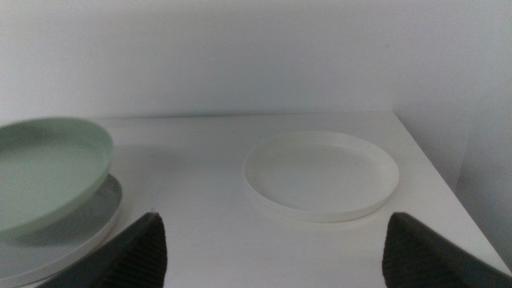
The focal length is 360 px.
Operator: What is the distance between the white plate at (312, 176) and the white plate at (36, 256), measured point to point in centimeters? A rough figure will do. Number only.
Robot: 31
